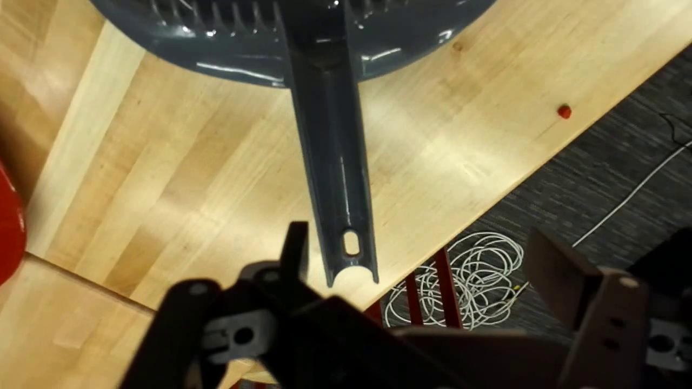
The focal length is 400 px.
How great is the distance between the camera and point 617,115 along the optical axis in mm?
1324

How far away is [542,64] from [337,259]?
0.172 meters

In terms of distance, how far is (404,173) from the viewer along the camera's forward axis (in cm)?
28.5

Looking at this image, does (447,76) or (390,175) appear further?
(390,175)

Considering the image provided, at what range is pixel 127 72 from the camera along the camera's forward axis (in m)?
0.256

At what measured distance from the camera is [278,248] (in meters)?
0.326

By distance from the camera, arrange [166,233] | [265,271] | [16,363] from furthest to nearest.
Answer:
[16,363]
[166,233]
[265,271]

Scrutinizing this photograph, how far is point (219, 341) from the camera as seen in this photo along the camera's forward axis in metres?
0.108

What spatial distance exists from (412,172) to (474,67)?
8.1 cm

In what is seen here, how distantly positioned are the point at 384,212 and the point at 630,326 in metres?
0.219

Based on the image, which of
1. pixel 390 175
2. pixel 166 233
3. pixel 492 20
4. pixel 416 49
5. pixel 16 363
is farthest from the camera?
pixel 16 363

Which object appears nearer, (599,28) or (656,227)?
(599,28)

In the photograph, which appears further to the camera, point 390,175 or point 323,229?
point 390,175

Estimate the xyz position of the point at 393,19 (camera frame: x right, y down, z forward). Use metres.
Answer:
(0.021, -0.077, 0.175)

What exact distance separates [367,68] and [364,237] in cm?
8.6

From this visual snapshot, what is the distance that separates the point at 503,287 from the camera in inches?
70.23

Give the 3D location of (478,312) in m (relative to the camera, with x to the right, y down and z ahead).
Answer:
(0.623, 0.559, 1.881)

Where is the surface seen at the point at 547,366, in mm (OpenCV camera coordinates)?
(43, 36, 84)

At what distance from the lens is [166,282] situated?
0.354m

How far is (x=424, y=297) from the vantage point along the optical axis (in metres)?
1.682

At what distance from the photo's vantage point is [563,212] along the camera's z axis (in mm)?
1549

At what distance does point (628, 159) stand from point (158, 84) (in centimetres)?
160.2

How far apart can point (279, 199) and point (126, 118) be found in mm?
118
